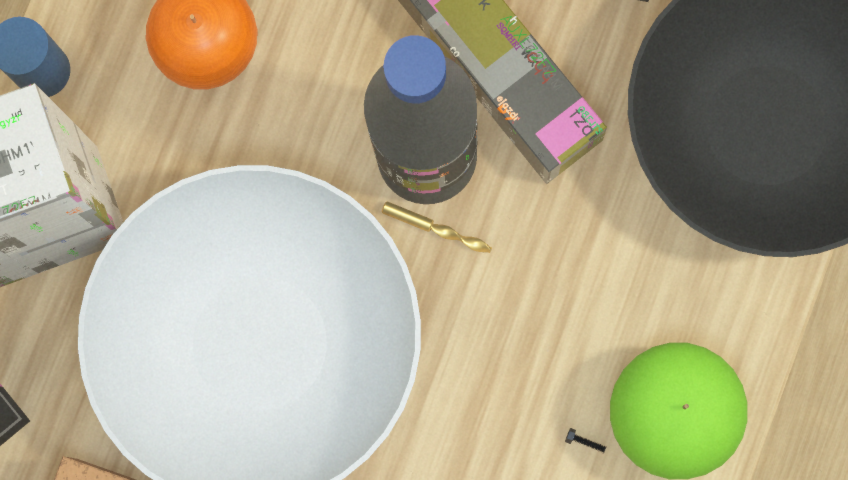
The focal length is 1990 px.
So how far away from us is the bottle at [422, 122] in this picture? 1014 mm.
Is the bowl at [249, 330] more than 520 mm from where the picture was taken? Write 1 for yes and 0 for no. 1
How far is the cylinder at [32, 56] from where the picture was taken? 1140 mm.
